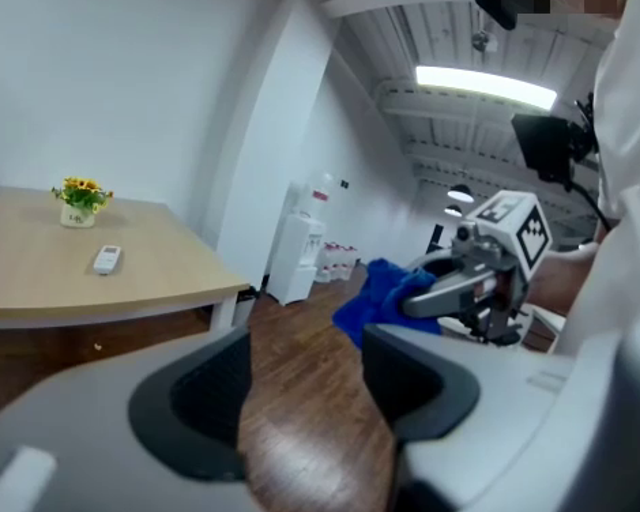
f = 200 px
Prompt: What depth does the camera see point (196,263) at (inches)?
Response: 20.6 inches

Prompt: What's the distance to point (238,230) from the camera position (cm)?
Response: 118.3 centimetres

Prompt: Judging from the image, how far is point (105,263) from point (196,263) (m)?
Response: 0.241 metres

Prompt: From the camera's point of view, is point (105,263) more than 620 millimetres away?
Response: no

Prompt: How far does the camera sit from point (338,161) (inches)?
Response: 80.0 inches

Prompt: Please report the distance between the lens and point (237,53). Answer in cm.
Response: 81.5 centimetres

